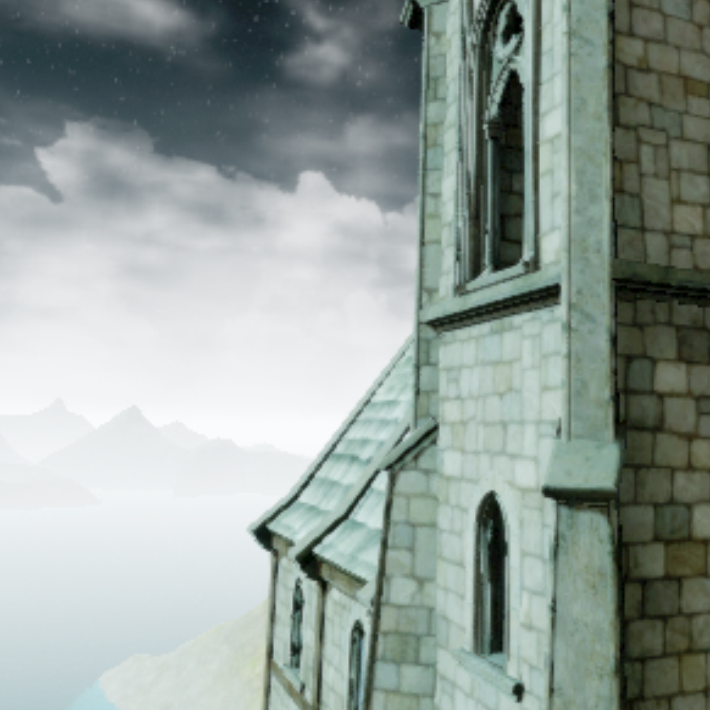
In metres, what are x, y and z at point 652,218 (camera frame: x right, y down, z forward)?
(3.09, -1.42, 7.57)

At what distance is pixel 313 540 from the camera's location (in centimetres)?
1544

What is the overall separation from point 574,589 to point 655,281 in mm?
3021

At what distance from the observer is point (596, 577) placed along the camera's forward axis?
6.76 metres

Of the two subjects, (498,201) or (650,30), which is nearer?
(650,30)

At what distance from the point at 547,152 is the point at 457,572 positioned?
529 centimetres

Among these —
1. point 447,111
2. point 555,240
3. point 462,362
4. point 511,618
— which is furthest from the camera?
point 447,111

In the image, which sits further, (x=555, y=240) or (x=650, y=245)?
(x=555, y=240)

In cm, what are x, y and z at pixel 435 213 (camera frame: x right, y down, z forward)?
(122, -207, 1108)

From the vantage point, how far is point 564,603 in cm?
685

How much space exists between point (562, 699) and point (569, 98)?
5656mm

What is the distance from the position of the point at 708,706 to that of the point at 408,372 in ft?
40.2

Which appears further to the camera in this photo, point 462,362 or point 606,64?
point 462,362

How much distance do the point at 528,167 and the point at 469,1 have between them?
339 cm

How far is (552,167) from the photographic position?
322 inches

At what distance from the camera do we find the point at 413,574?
35.1 feet

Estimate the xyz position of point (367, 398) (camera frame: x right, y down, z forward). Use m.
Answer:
(0.48, 1.03, 20.17)

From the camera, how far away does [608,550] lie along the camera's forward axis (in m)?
6.72

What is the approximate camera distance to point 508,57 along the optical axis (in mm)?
9630

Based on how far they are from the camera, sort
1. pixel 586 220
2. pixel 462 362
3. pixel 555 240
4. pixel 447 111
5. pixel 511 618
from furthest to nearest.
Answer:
pixel 447 111, pixel 462 362, pixel 511 618, pixel 555 240, pixel 586 220

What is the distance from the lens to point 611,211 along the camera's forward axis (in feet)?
23.9

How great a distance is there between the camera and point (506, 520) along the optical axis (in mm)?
8781

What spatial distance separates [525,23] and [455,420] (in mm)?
5091
